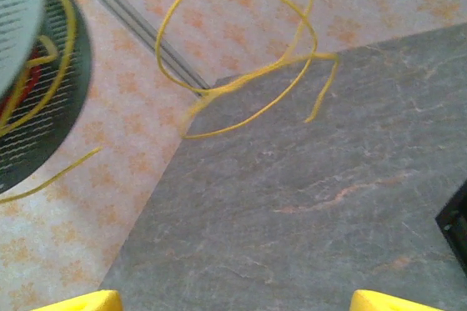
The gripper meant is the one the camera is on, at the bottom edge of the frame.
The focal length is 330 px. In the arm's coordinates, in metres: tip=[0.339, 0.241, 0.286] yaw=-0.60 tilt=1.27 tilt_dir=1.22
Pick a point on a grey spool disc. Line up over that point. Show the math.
Grey spool disc: at (2, 14)
Going straight down, the gripper lands: below the image
Gap right in the image ~ -0.077 m
Gap up in the image ~ 0.139 m
Image right, in the arm's axes = (cos(yaw), sin(yaw)) = (cos(-0.60), sin(-0.60)) = (0.825, -0.565)
Image up, in the arm's axes = (-sin(yaw), cos(yaw)) = (0.565, 0.825)
Move = gap right * image right + gap up * image up = -0.077 * (0.825, -0.565) + 0.139 * (0.565, 0.825) = (0.015, 0.158) m
New position = tip + move = (0.339, 0.241) + (0.015, 0.158) = (0.354, 0.399) m
Length of the move = sqrt(0.015**2 + 0.158**2) = 0.159 m
Lined up before the move (within 0.02 m)? 0.159 >= 0.02, so no
